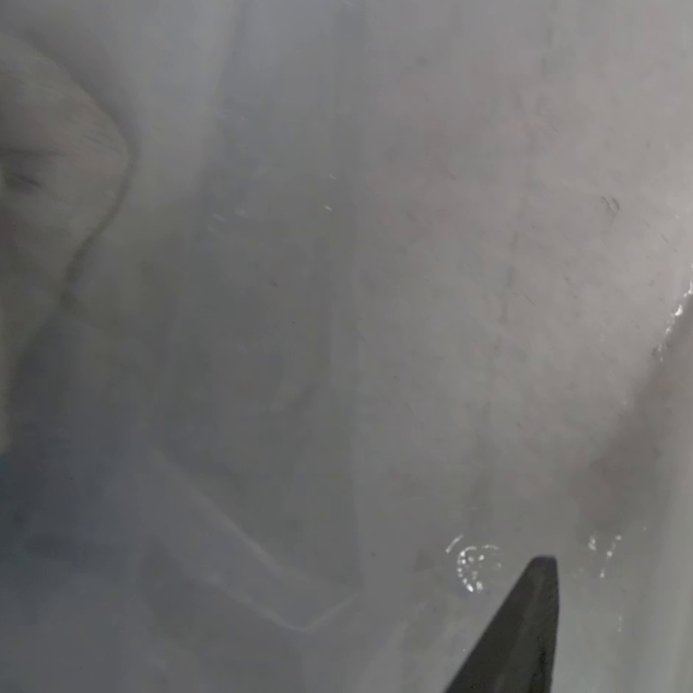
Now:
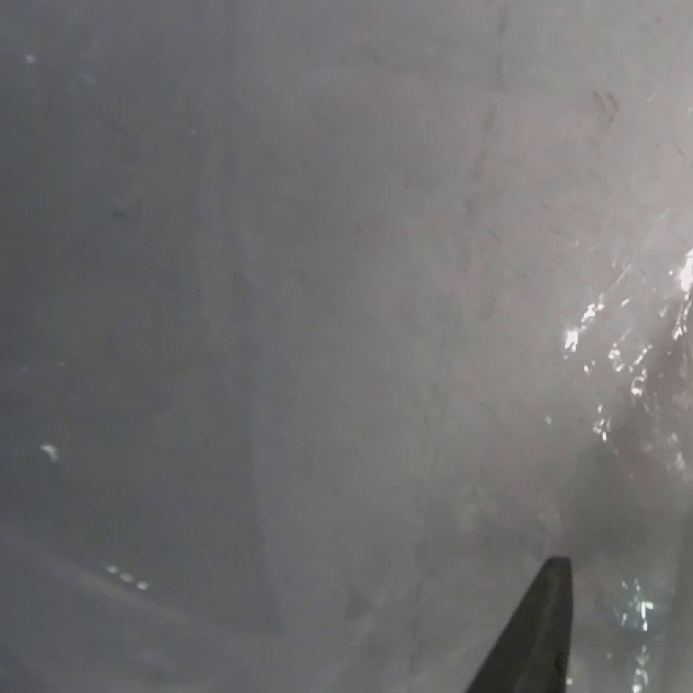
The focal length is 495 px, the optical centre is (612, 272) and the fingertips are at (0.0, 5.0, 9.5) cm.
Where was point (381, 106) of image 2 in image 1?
[447, 204]
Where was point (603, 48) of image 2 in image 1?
[607, 163]
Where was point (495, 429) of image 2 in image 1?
[527, 442]
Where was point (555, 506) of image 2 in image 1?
[569, 504]
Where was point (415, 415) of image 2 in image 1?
[469, 430]
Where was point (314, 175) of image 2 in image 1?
[401, 254]
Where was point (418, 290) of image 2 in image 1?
[474, 338]
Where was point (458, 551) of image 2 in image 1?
[495, 530]
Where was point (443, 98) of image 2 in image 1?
[489, 197]
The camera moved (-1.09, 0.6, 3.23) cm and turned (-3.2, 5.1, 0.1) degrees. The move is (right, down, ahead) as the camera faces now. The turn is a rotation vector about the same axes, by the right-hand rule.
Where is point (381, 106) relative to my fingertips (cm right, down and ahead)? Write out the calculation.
Same point in image 1: (447, 204)
Lens distortion: small
Corrected for the turn = (447, 204) rotated by (3.2, -5.1, -0.1) degrees = (394, 173)
Disparity in y = 173 - 106 = 67 px
Pixels from centre = 173 - 272 = -99 px
Depth = (focal length * move down - pixels from centre * move ahead) / disparity = (495 * 0.6 - (-99) * 3.23) / 67 = (297 - (-319.77)) / 67 = 616.77 / 67 = 9.2 cm
Right of the camera ≈ -4.3 cm
Down from the camera ≈ -2.9 cm
Offset = (right, down, depth) - fingertips = (-4.3, -2.9, 9.2) - (0.0, 5.0, 9.5) = (-4.3, -7.9, -0.3) cm
Between the fingers? no
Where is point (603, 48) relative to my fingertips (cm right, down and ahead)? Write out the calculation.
Same point in image 1: (607, 163)
Lens distortion: small
Corrected for the turn = (607, 163) rotated by (3.2, -5.1, -0.1) degrees = (562, 133)
Disparity in y = 133 - 48 = 85 px
Pixels from centre = 133 - 272 = -139 px
Depth = (focal length * move down - pixels from centre * move ahead) / disparity = (495 * 0.6 - (-139) * 3.23) / 85 = (297 - (-448.97)) / 85 = 745.97 / 85 = 8.8 cm
Right of the camera ≈ -0.2 cm
Down from the camera ≈ -3.7 cm
Offset = (right, down, depth) - fingertips = (-0.2, -3.7, 8.8) - (0.0, 5.0, 9.5) = (-0.2, -8.7, -0.7) cm
Between the fingers? no
